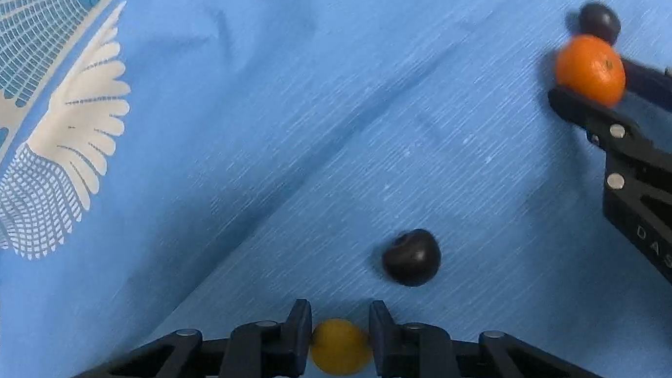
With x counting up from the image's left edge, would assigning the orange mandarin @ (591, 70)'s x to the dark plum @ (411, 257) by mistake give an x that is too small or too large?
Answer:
too large
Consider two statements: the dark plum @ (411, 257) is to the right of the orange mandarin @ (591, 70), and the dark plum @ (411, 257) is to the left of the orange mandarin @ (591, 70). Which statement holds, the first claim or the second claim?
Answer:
the second claim
